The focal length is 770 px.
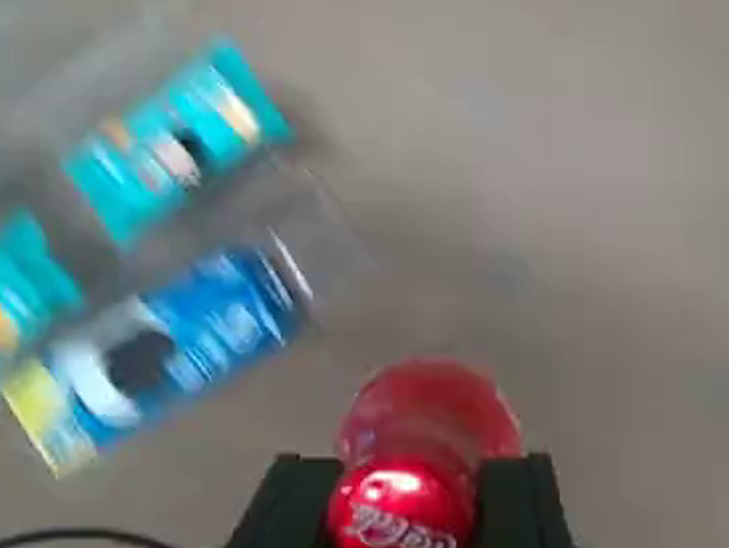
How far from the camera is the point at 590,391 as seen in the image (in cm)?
55.3

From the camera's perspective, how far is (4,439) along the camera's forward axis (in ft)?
2.03

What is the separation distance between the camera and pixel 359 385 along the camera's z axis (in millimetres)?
575

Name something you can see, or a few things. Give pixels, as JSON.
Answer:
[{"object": "bottled Coca-Cola", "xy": [429, 437]}]

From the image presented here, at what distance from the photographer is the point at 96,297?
1.711ft

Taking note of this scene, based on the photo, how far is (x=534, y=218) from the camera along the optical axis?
0.54 m

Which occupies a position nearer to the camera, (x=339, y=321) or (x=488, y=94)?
(x=488, y=94)

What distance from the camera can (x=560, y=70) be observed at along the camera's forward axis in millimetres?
524

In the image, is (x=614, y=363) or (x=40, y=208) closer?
(x=614, y=363)

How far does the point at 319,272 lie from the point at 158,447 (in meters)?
0.18

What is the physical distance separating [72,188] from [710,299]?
469mm

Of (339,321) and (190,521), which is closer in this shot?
(339,321)

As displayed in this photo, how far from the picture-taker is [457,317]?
0.56 meters

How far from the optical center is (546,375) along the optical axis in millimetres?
556

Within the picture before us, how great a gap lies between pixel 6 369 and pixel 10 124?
185 mm

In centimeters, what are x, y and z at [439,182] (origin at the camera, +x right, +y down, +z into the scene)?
(5.4, -6.6, 54.6)

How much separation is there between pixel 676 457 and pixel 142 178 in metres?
0.41

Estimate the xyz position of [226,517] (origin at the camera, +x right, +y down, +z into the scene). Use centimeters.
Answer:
(-10.2, 18.3, 60.5)
